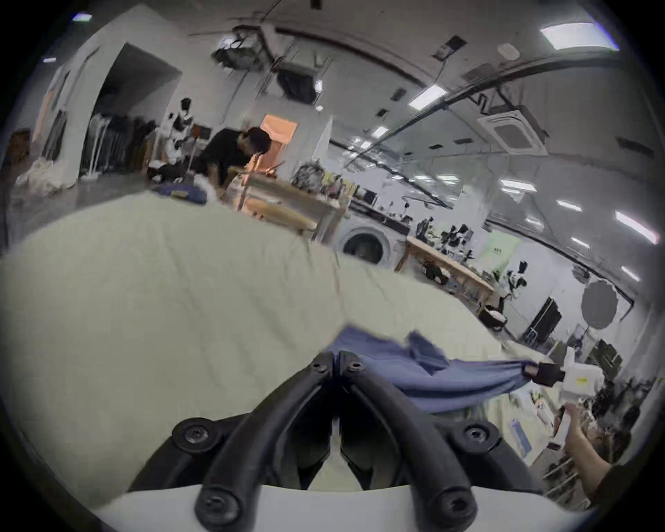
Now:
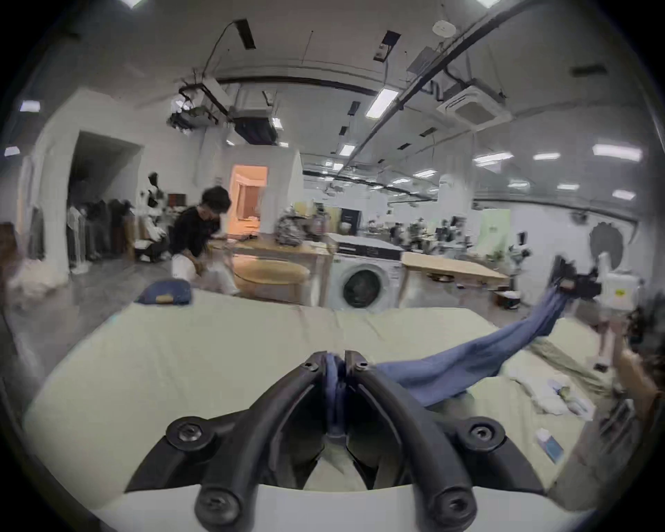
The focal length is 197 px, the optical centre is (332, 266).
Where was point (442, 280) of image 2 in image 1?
[436, 280]
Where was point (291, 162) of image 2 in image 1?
[322, 127]
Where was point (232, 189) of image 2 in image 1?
hidden
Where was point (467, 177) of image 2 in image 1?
[487, 196]
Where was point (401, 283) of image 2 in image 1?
[399, 261]
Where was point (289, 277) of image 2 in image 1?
[296, 223]
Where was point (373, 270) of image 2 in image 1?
[378, 236]
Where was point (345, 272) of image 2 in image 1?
[351, 230]
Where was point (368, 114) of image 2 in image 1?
[410, 104]
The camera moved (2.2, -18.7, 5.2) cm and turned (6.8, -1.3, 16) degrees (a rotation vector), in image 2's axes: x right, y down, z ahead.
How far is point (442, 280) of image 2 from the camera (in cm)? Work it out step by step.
Same point in image 1: (436, 280)
Lens distortion: too large to triangulate
Estimated depth ≈ 413.7 cm
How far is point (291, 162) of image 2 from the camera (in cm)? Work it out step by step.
Same point in image 1: (322, 127)
Lens distortion: too large to triangulate
Estimated depth ≈ 573.0 cm
